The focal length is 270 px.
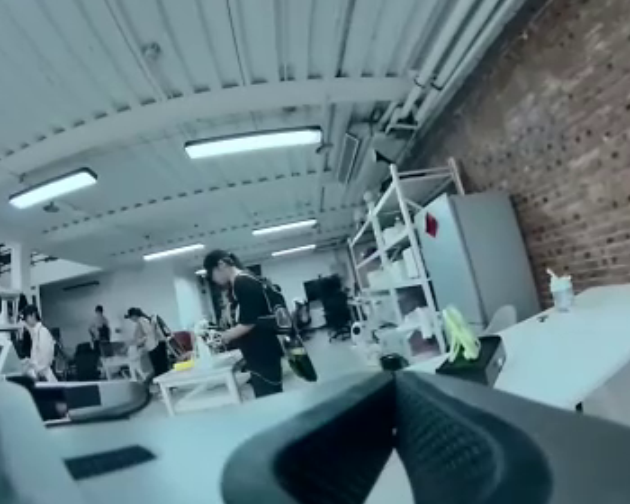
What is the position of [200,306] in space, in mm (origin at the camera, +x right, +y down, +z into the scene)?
(-2448, 1153, 5907)

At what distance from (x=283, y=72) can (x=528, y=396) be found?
8.758ft

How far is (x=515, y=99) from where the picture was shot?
1.351 metres

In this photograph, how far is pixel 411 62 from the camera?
207.8 centimetres

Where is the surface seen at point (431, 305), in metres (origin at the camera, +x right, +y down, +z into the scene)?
(0.884, 0.430, 1.973)

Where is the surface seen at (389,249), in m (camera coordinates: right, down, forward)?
(0.867, -0.027, 3.124)

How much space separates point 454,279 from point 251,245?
4334mm

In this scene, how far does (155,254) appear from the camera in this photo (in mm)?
5092

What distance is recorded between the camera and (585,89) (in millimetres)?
828

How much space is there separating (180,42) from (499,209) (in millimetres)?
2599

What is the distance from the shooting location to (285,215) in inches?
203.33

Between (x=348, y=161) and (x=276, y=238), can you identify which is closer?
(x=348, y=161)

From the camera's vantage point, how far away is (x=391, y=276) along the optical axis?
2.871 metres

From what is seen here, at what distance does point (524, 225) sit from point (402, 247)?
57.72 inches

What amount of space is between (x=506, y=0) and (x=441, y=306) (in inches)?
85.62

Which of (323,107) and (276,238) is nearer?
(323,107)

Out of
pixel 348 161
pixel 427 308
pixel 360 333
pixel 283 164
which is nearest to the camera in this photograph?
pixel 427 308

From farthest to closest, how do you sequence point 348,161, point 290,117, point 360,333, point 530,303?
point 360,333 → point 348,161 → point 290,117 → point 530,303

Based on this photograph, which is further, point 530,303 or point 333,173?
point 333,173

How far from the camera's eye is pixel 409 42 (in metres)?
1.846

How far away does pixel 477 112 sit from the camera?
1779 mm

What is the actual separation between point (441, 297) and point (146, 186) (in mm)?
3890

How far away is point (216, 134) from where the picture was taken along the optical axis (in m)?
2.844
